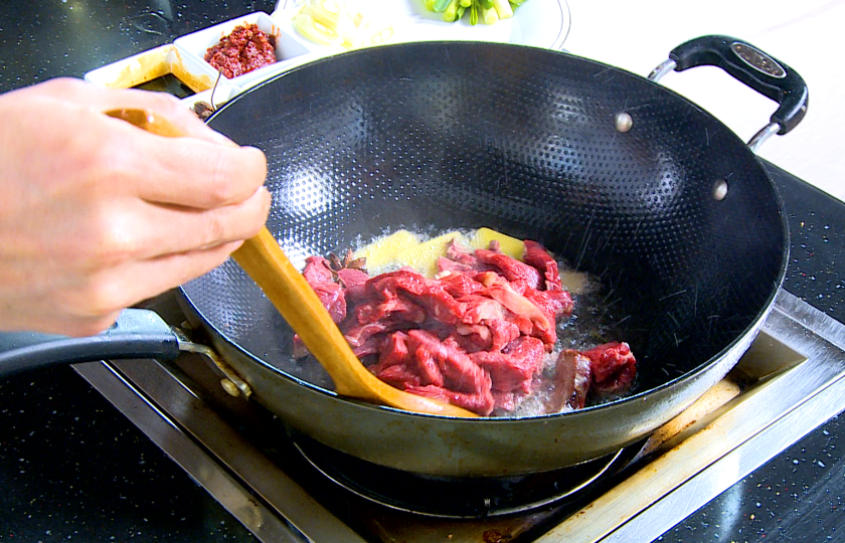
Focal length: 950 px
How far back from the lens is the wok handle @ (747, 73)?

Its depth is about 61.3 cm.

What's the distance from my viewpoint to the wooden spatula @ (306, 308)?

About 43.1 cm from the camera.

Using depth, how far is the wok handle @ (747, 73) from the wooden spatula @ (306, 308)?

My estimate is 35.2 cm.

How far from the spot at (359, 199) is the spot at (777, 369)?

roughly 29.6 cm

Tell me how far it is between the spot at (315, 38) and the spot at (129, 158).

That's roughly 52.2 cm.

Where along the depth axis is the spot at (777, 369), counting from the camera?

55.9 cm from the camera.

